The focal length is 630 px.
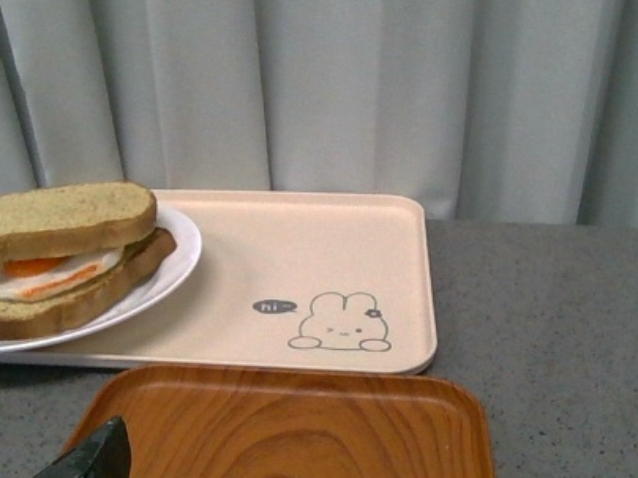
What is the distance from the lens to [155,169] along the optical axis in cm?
63.7

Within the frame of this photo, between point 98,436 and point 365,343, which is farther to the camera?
point 365,343

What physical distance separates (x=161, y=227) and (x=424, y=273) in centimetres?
20.9

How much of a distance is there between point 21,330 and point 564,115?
1.550ft

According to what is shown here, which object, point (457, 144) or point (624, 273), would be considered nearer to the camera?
point (624, 273)

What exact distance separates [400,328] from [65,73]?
378mm

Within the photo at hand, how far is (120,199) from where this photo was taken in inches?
18.01

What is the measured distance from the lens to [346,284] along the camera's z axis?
49.7 cm

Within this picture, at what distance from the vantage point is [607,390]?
1.271 ft

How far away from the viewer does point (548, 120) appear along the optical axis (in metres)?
0.571

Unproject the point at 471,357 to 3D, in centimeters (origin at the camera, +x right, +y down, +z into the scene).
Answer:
(10.3, 8.0, 41.8)

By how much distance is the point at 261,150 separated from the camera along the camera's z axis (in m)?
0.609

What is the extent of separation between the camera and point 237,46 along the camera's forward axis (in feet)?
1.822

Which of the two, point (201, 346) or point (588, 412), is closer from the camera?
point (588, 412)

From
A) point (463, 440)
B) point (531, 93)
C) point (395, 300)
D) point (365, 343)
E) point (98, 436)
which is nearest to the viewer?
point (98, 436)

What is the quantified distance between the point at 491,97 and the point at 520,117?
3.2 centimetres

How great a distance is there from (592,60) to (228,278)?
357 mm

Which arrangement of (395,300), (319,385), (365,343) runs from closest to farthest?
(319,385), (365,343), (395,300)

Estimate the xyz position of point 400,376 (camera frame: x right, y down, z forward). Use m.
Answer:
(0.050, 0.084, 0.380)

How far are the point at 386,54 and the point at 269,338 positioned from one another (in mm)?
268

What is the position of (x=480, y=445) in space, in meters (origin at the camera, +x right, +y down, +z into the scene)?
(0.089, 0.113, 0.335)

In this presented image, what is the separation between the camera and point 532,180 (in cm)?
60.1

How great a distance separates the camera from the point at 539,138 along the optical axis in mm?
581
